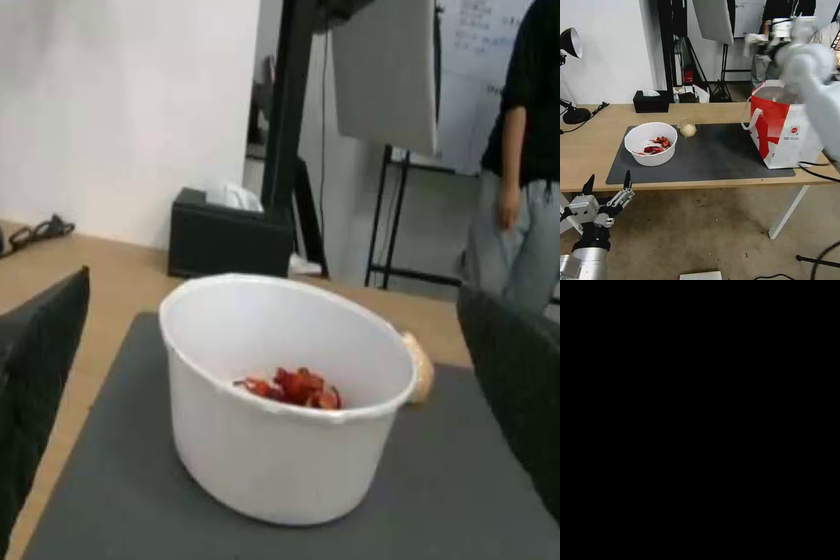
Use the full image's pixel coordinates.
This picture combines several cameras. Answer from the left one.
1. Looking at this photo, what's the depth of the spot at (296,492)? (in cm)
35.6 centimeters.
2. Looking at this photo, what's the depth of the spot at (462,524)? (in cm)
41.7 centimeters.
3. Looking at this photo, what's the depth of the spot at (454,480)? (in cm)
46.6 centimeters.
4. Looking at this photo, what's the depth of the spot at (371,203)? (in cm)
307.0 centimeters.
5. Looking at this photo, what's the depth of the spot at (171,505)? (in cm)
36.8 centimeters.
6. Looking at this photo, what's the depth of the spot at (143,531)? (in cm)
34.2 centimeters.
